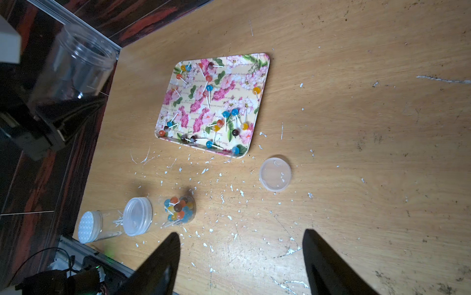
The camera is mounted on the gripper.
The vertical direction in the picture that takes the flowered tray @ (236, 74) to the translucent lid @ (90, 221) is down.
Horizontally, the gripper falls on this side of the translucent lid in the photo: right
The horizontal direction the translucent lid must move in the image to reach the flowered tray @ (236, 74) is right.
